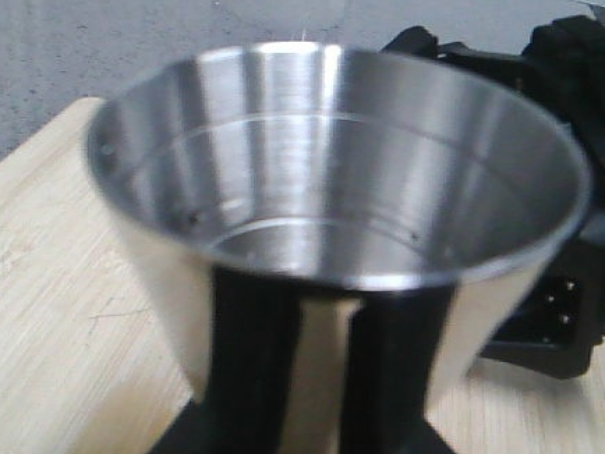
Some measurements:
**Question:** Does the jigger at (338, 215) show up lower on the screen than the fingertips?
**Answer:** no

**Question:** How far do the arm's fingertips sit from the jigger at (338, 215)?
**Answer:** 4.6 centimetres

